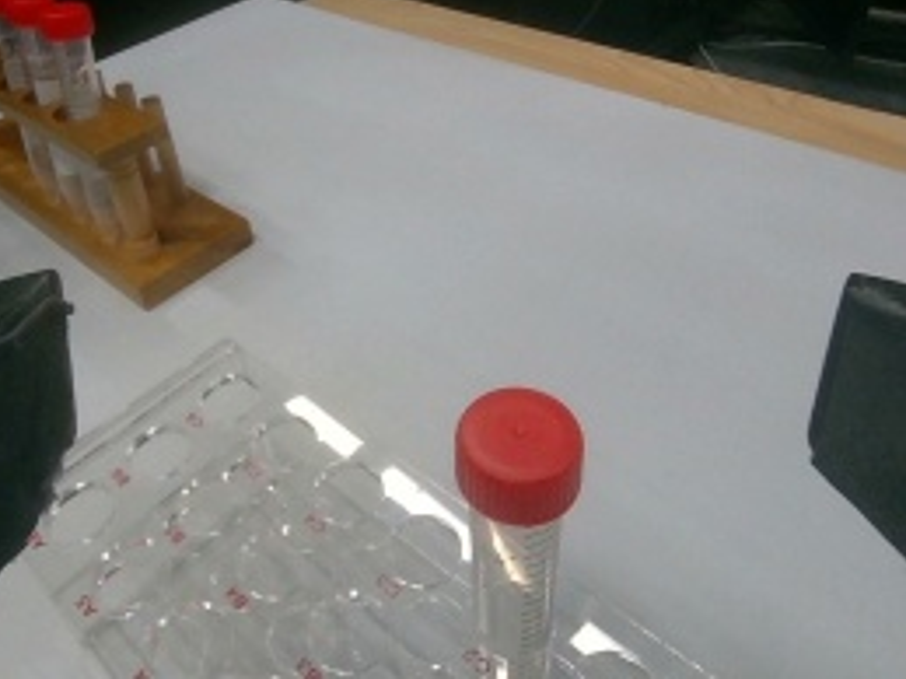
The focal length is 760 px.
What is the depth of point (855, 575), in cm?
22.5
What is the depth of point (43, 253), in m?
0.404
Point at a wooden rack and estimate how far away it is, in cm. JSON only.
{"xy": [176, 232], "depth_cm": 38.2}
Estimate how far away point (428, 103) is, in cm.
49.5
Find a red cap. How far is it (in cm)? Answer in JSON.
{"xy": [519, 442], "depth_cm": 12.3}
